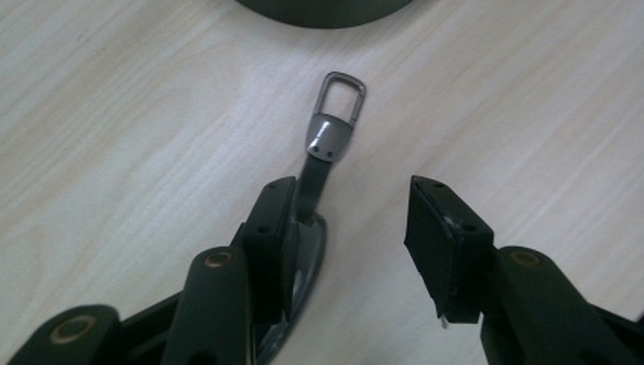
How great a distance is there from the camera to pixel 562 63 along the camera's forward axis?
170 millimetres

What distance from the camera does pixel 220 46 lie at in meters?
0.154

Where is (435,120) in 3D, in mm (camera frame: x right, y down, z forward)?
(58, -31, 165)

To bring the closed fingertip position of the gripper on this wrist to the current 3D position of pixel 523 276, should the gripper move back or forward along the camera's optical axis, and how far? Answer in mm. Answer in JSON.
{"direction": "back", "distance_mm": 49}

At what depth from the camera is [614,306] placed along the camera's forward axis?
17.7 cm

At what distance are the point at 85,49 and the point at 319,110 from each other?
0.110 m

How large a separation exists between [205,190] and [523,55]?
6.83 inches

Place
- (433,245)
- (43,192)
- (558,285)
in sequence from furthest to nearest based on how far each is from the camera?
(43,192) > (433,245) > (558,285)

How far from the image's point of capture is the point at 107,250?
15.3 centimetres

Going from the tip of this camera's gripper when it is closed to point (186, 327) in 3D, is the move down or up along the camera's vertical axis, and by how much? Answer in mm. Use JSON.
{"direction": "down", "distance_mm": 17}

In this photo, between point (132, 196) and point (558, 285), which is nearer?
point (558, 285)

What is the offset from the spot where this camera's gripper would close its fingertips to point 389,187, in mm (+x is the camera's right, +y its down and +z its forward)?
(24, -4, 52)

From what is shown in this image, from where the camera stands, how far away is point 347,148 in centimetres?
16.1

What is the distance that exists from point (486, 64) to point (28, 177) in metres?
0.226

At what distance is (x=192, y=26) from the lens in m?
0.153

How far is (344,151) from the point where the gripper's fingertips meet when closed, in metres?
0.053

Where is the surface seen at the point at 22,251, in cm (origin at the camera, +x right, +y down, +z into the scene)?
(-13.7, 3.2, 15.0)

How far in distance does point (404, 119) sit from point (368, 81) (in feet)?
0.085

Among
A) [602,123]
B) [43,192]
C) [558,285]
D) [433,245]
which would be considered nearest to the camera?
[558,285]

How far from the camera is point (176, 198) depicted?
0.155 meters

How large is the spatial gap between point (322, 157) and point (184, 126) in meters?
0.067

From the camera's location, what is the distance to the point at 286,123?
0.158 m

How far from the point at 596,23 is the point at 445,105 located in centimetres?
9.2

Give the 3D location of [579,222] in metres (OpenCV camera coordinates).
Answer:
(0.138, 0.022, 0.174)

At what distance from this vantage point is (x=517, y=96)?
168 mm
